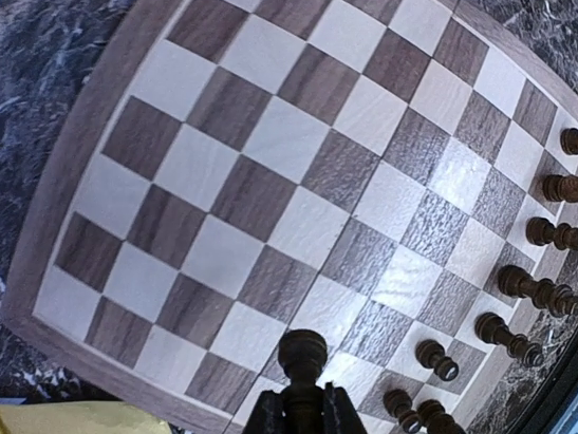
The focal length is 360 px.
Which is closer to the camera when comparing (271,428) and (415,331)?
(271,428)

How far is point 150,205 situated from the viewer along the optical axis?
0.158 metres

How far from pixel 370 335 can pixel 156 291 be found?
0.107 metres

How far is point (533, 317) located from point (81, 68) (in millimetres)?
310

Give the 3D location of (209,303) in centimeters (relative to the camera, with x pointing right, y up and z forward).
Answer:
(-3.7, -4.1, 16.5)

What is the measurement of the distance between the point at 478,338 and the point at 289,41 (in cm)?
18.8

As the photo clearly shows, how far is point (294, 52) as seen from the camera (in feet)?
0.515

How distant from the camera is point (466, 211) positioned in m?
0.173

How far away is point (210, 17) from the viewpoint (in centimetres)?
15.1

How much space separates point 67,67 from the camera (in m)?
0.175

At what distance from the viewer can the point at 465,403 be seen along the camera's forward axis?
0.185 m

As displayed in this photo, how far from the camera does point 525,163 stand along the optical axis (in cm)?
17.4

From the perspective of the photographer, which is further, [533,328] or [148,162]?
[533,328]

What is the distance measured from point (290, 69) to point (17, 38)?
18.3cm

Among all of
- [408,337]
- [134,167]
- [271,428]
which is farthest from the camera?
[408,337]

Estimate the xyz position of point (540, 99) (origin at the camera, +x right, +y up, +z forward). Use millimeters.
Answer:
(148, 69, 171)

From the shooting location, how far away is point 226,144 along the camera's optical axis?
0.520 ft

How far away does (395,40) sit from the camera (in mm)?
161

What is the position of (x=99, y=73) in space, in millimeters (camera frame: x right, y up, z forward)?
(-90, 68, 147)

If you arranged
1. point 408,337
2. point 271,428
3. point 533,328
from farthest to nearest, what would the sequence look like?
1. point 533,328
2. point 408,337
3. point 271,428

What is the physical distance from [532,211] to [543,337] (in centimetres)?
11.1

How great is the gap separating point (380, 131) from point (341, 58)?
0.040 metres
